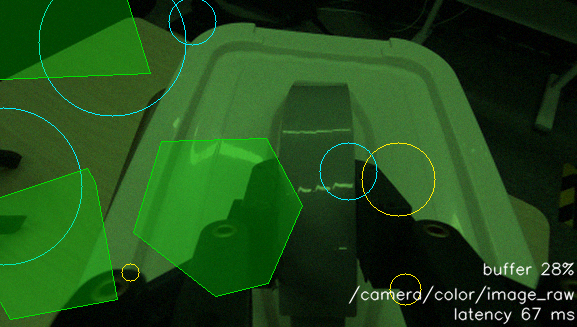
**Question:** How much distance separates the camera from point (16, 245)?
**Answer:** Estimated at 322 millimetres.

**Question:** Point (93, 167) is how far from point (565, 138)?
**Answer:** About 1896 millimetres, straight-line.

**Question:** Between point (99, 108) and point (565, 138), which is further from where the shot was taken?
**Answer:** That would be point (565, 138).

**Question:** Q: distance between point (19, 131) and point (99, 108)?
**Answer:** Just about 103 millimetres.

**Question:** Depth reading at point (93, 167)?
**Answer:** Looks like 386 millimetres.

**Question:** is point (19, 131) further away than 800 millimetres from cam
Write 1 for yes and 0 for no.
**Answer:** 0

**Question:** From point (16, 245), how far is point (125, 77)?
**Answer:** I get 288 millimetres.

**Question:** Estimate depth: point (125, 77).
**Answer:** 486 millimetres.

